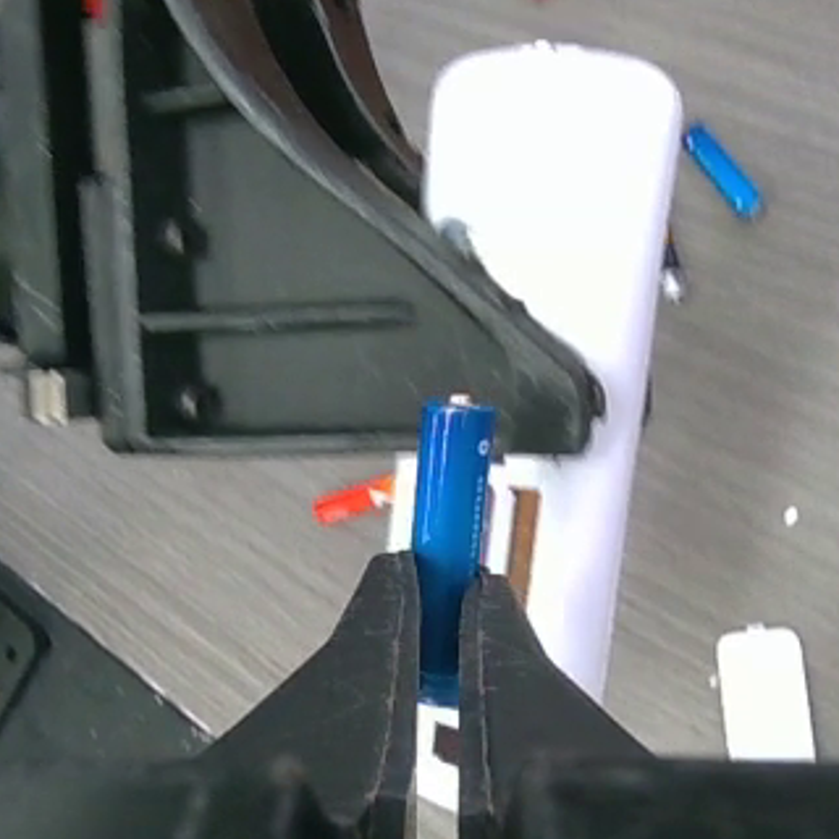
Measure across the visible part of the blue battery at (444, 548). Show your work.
Actual span ~ 4.1 cm
Opposite edges: (427, 699), (461, 399)
Apparent span = sqrt((461 - 427)**2 + (699 - 399)**2) = 302 px
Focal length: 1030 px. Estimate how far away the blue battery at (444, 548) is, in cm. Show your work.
Depth = focal length * actual span / apparent span = 1030 * 4.1 / 302 = 14.0 cm
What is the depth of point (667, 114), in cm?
17.1
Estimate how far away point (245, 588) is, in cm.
42.3
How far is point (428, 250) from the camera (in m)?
0.17
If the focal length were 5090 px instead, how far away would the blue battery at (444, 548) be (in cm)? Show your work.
Depth = focal length * actual span / apparent span = 5090 * 4.1 / 302 = 69.1 cm
